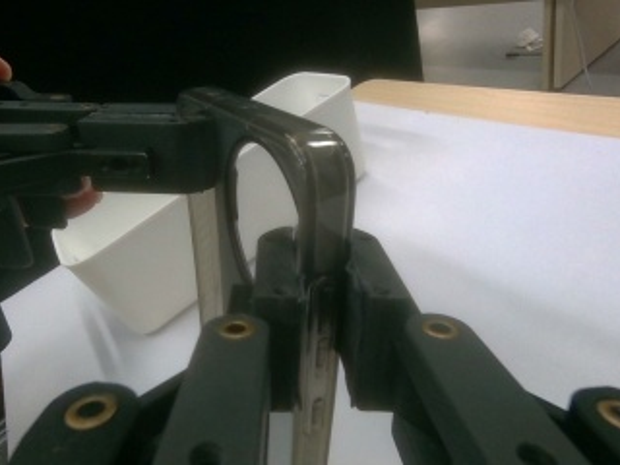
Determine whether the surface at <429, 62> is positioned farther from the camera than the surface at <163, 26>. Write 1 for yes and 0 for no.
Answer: 1
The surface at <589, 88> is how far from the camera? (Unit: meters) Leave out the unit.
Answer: 1.666
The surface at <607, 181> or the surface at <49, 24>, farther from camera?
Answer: surface at <49, 24>
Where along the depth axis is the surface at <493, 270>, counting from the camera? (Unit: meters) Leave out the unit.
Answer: 0.288
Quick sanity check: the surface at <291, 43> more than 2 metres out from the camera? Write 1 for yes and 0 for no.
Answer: 0
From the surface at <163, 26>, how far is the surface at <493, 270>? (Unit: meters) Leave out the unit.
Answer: 0.910
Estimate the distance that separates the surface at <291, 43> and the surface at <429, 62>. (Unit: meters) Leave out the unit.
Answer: 1.400
